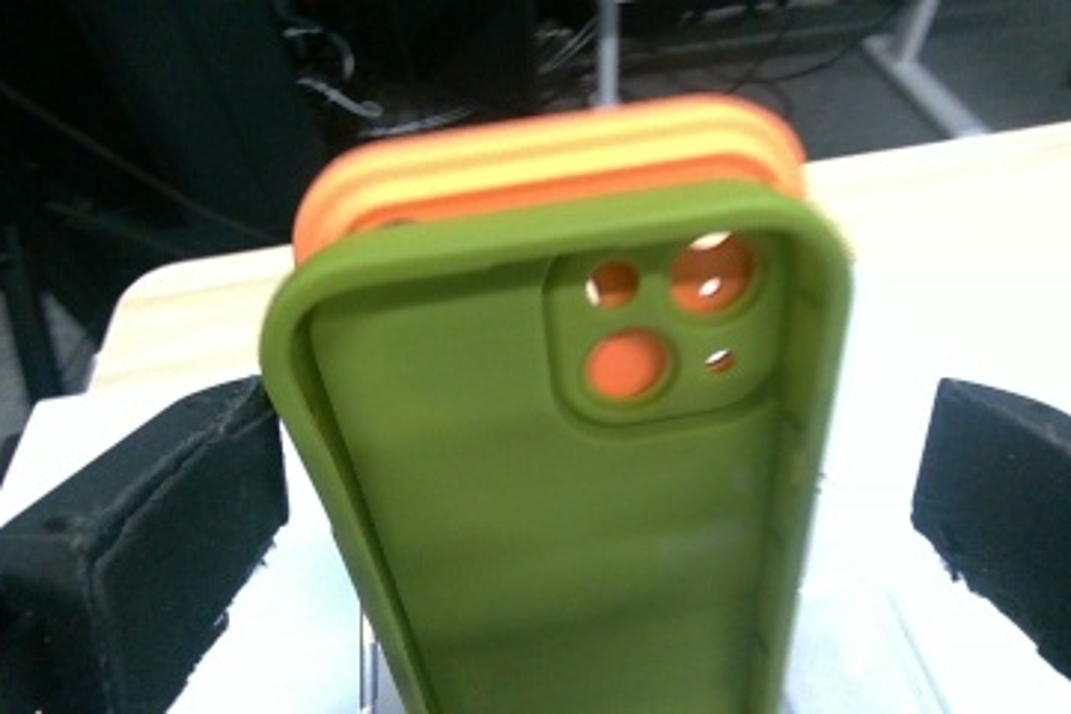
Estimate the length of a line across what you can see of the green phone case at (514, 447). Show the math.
Physical span ≈ 7.3 cm
Opposite edges: (298, 447), (819, 447)
Apparent span = 819 − 298 = 521 px
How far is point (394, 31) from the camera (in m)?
1.284
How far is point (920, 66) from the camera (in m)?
1.557
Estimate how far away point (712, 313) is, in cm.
9.1
